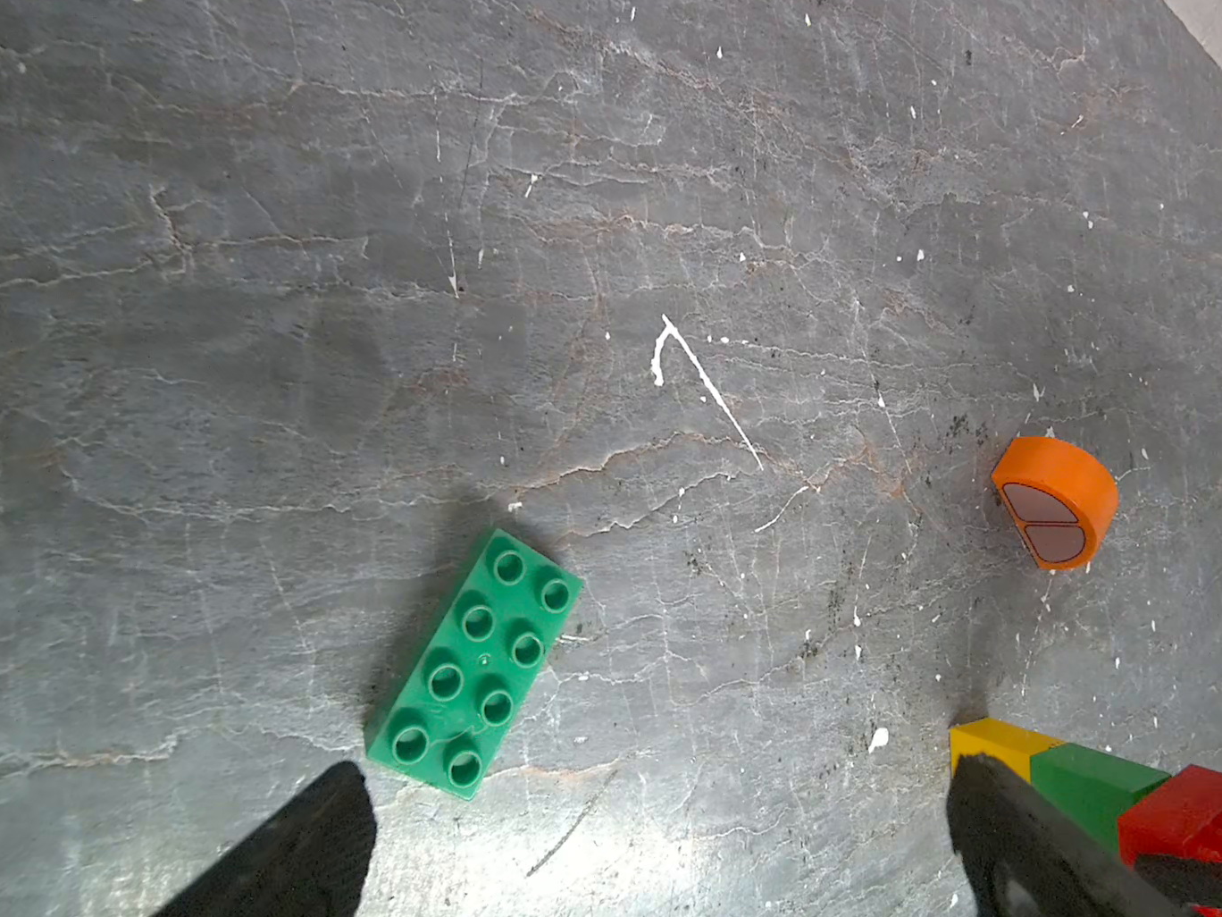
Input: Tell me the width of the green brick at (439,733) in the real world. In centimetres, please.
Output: 3.1
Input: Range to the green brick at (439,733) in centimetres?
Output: 16.1
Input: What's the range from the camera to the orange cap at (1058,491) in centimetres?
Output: 29.5
